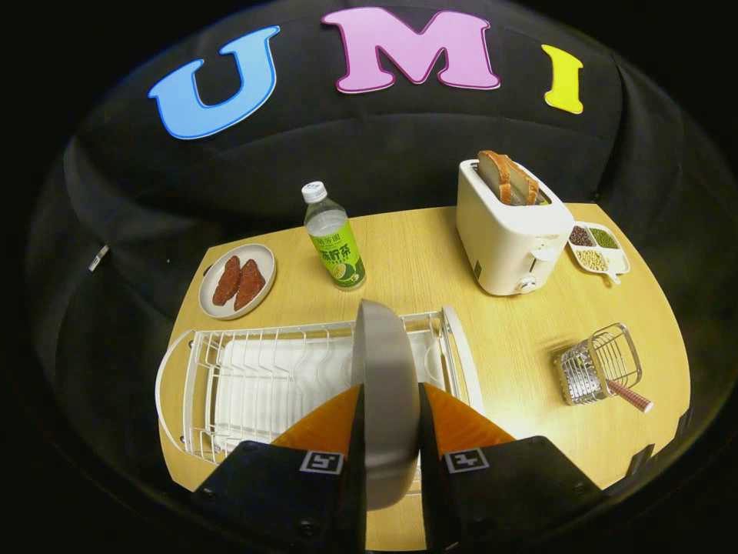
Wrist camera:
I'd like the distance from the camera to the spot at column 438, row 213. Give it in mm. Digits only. 528
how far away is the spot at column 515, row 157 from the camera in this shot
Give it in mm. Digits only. 485
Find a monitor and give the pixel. no monitor visible
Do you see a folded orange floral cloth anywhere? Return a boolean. false
